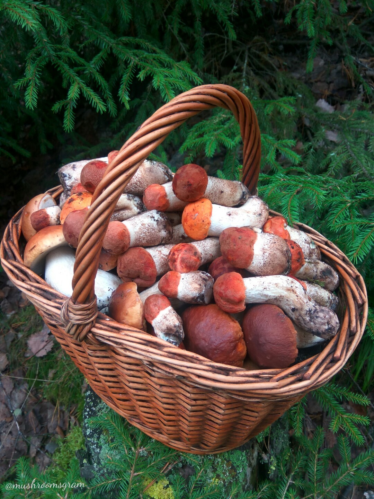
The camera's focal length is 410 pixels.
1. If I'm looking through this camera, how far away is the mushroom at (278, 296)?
It's roughly 44.9 cm from the lens.
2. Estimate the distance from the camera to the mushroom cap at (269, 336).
The camera is 41.6 cm from the mushroom cap at (269, 336).
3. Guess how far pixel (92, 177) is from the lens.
Maybe 50.9 cm.
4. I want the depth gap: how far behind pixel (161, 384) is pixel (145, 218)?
Around 8.7 cm, I think.
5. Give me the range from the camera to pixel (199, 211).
49.2 cm from the camera.
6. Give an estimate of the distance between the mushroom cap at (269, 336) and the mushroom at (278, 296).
Looks like 5.2 cm.
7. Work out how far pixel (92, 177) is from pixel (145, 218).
Around 8.4 cm, point to point.
